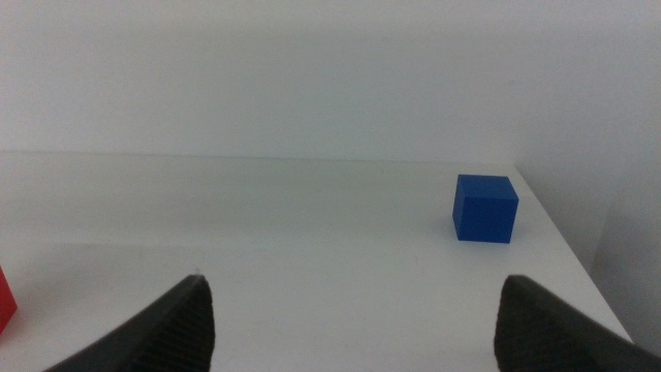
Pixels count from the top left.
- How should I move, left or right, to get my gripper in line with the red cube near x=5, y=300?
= left
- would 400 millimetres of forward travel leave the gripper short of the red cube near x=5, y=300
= nope
